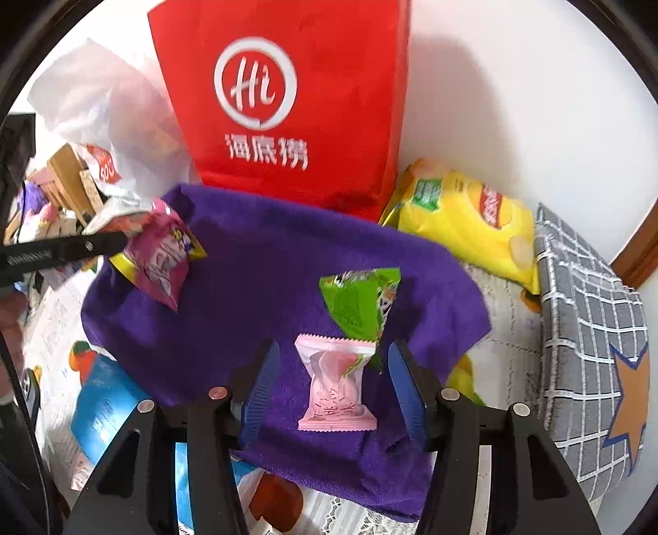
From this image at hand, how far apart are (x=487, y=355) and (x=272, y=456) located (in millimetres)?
186

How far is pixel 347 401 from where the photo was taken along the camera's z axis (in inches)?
5.75

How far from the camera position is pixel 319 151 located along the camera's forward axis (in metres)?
0.182

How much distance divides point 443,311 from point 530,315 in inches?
4.74

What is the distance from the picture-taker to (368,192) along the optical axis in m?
0.202

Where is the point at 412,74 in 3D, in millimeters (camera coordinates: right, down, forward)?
(85, -223, 198)

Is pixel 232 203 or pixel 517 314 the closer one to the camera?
pixel 517 314

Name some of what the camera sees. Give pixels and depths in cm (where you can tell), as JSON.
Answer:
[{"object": "grey checked box", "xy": [588, 341]}, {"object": "blue packet", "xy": [103, 411]}, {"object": "purple cloth", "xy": [263, 280], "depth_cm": 22.7}, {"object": "green snack packet", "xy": [360, 302], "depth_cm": 16.0}, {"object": "yellow chip bag", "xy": [464, 217], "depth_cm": 21.5}, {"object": "small pink peach candy pack", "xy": [336, 380], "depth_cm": 15.0}]

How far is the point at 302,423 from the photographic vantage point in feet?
0.504

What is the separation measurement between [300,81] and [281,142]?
6.0 centimetres

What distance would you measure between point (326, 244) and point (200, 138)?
0.181m

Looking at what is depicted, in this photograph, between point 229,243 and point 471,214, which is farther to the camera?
point 229,243

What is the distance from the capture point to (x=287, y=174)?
21.5 cm

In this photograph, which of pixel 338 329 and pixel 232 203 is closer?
pixel 338 329

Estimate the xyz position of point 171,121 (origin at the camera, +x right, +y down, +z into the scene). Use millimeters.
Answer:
(-210, -205, 229)

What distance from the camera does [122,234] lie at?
0.148 m

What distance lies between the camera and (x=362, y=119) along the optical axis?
5.83 inches

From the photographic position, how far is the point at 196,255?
213mm
